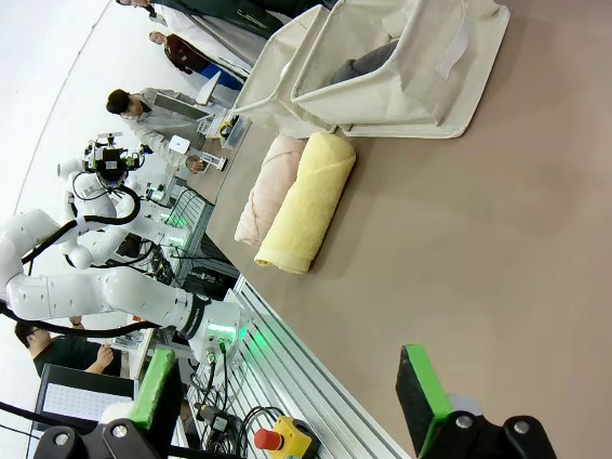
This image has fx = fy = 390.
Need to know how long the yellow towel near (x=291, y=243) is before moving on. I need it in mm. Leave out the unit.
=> 209
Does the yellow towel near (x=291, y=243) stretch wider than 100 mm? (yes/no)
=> no
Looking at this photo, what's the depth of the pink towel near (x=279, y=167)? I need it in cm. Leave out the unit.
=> 69.6
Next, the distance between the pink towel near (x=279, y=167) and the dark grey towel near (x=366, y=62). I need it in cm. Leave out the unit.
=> 25.5
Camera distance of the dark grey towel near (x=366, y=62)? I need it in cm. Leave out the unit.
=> 51.2
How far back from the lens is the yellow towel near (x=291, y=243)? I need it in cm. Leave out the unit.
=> 55.9
